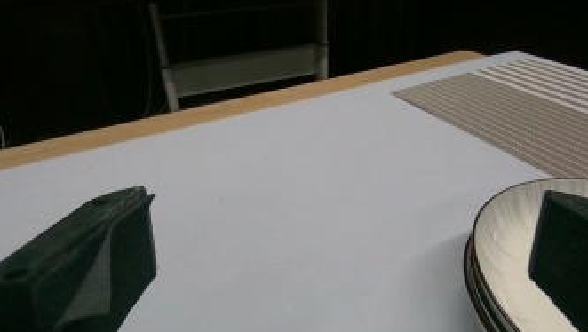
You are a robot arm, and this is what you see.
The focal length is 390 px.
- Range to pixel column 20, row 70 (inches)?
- Around 57.4 inches
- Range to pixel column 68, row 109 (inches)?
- Around 59.6 inches
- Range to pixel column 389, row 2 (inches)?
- Around 72.6 inches
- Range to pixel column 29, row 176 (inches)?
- Around 14.6 inches
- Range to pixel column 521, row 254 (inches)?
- Around 9.1 inches
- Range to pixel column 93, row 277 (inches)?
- Around 2.6 inches
